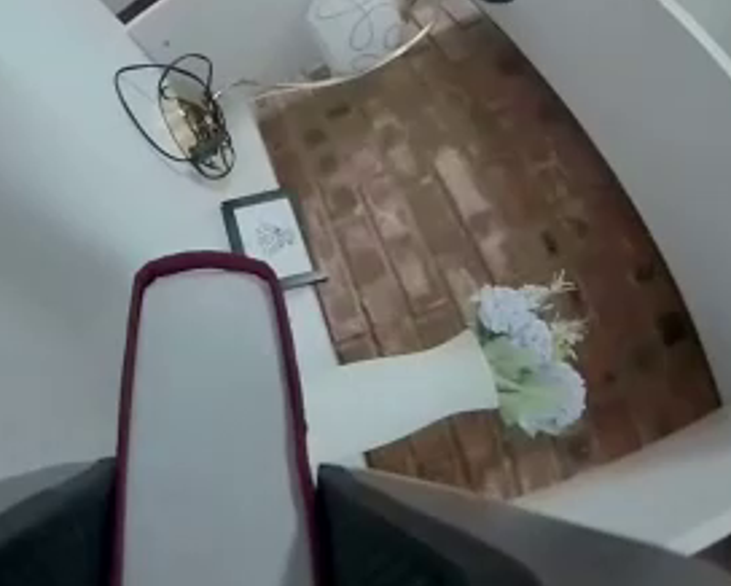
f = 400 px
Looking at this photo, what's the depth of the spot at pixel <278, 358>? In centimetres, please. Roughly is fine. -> It's 10 cm away.
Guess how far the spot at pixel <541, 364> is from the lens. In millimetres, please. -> 369 mm, roughly.
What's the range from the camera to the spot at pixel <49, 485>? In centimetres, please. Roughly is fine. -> Close to 6 cm.
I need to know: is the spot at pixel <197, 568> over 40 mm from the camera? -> Yes
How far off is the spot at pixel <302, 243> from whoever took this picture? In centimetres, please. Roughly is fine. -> It's 55 cm away.
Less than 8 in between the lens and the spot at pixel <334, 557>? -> Yes
